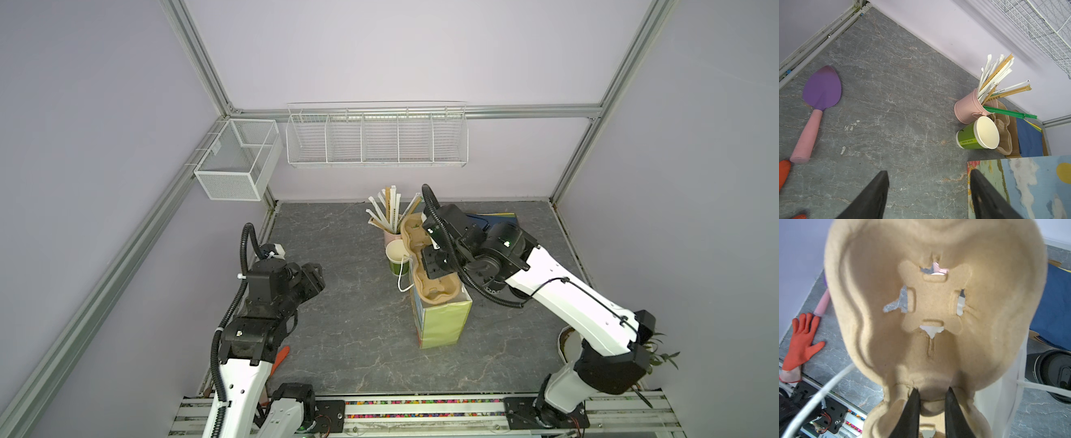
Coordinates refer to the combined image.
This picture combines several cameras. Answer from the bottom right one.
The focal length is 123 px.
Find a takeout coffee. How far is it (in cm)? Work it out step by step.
Position in the image: (1057, 376)
Edge pixels: (1053, 386), (1062, 350)
Size in the image = sqrt((1062 - 1053)^2 + (386 - 350)^2) = 37 px
True size ≈ 7.2 cm
Distance = focal length * true size / size in the image = 123 * 7.2 / 37 = 23.9 cm
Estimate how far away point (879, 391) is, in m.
0.388
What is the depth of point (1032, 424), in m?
0.332
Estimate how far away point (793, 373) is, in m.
0.405
